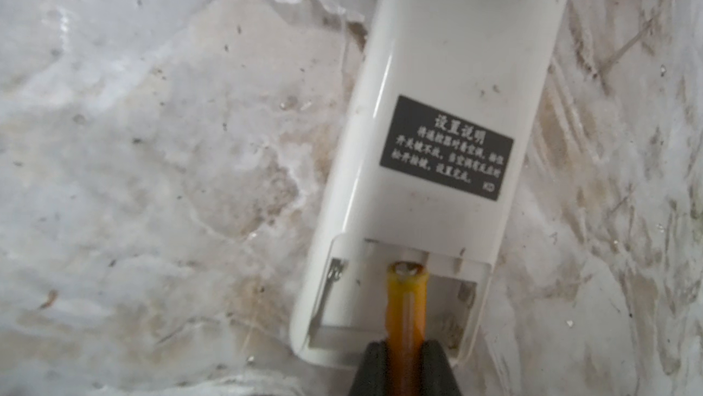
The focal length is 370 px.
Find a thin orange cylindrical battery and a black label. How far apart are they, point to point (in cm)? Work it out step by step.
Thin orange cylindrical battery: at (407, 276), depth ≈ 9.0 cm
Black label: at (442, 149), depth ≈ 9.5 cm
Offset in the image plane ≈ 3.0 cm
Depth offset = 9.5 - 9.0 = 0.5 cm
Distance = √(offset in the image plane² + depth offset²) = √(3.0² + 0.5²) = 3.0 cm
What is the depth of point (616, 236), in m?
0.152
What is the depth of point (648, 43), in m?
0.145
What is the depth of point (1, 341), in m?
0.080
